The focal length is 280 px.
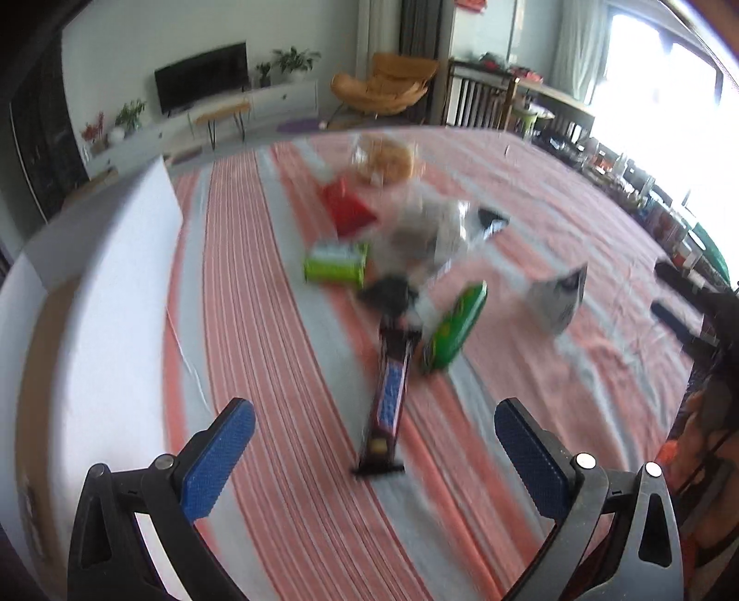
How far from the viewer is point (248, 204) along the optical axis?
0.326m

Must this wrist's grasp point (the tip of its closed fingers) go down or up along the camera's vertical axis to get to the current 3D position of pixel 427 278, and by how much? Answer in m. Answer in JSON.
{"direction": "up", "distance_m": 0.068}

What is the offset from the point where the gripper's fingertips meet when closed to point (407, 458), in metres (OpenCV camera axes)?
(0.021, 0.054, 0.032)

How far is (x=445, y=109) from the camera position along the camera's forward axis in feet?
6.395

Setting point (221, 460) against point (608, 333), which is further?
point (608, 333)

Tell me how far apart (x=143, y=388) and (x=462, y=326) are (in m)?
0.238

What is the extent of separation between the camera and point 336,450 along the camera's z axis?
16.4cm

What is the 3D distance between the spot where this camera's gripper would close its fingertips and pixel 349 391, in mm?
63

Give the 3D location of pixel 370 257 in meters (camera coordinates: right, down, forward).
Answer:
(-0.004, -0.057, 0.266)

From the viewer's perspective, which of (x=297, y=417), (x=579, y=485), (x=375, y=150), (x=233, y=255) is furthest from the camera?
(x=375, y=150)

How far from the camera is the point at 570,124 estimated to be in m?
1.948

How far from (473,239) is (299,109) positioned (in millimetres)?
2715

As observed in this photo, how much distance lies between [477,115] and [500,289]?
7.348ft

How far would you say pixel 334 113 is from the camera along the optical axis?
2226 mm

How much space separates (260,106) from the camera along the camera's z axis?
188.7 cm

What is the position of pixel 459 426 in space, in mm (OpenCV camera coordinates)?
(58, 74, 176)

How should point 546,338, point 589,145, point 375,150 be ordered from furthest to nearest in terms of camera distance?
point 589,145, point 375,150, point 546,338

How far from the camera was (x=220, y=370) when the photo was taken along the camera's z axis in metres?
0.191

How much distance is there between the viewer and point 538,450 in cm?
7.0

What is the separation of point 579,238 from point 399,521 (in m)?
0.419

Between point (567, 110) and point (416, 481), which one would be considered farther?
point (567, 110)

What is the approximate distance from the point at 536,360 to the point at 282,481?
0.690ft

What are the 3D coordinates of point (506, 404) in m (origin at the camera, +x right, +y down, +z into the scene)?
(0.051, 0.034, 0.098)

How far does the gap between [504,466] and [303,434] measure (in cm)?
13.6

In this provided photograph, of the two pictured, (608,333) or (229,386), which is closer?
(229,386)

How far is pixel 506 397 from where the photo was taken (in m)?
0.188

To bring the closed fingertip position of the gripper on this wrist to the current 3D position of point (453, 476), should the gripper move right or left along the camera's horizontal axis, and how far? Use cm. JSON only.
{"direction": "right", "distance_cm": 5.1}
